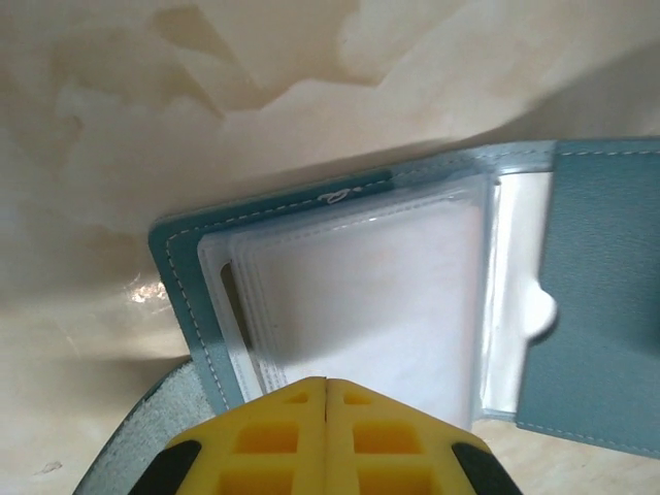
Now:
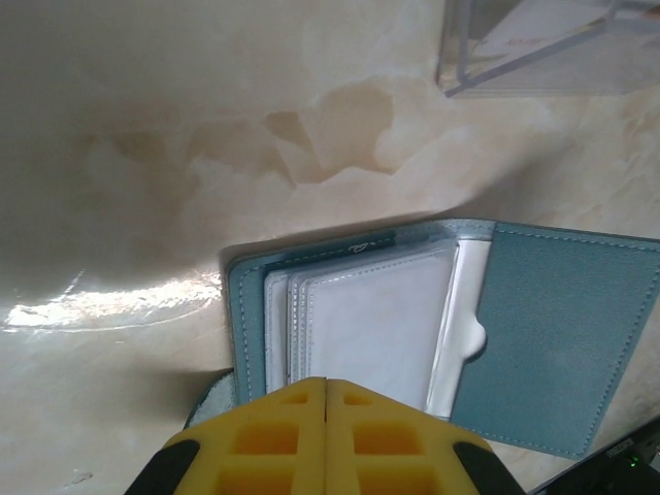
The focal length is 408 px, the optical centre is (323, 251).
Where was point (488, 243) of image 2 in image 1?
[548, 175]
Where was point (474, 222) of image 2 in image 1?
[523, 146]
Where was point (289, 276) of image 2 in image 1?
[231, 240]
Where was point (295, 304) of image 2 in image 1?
[245, 276]
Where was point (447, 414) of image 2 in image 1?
[511, 408]
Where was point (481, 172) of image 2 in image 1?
[532, 69]
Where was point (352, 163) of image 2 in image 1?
[305, 74]
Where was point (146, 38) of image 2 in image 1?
out of view
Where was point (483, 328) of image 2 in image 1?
[551, 297]
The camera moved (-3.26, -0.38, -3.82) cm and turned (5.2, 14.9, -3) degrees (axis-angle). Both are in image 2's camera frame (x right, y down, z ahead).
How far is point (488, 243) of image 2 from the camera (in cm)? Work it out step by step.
Match in image 1: (548, 175)
Lens distortion: small
With the camera's turn undone = (548, 175) rotated by (-5.2, -14.9, 3) degrees = (425, 226)
Shift in x = 425 - 488 = -63 px
Pixels from centre = 425 - 323 = 102 px
Depth = (focal length * move right - pixels from centre * move ahead) / shift = (408 * (-3.26) - 102 * (-3.82)) / (-63) = (-1330.08 - (-389.64)) / (-63) = -940.44 / (-63) = 14.9 cm
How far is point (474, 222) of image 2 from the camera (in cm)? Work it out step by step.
Match in image 1: (523, 146)
Lens distortion: small
With the camera's turn undone = (523, 146) rotated by (-5.2, -14.9, 3) degrees = (405, 199)
Shift in x = 405 - 474 = -69 px
Pixels from centre = 405 - 323 = 82 px
Depth = (focal length * move right - pixels from centre * move ahead) / shift = (408 * (-3.26) - 82 * (-3.82)) / (-69) = (-1330.08 - (-313.24)) / (-69) = -1016.84 / (-69) = 14.7 cm
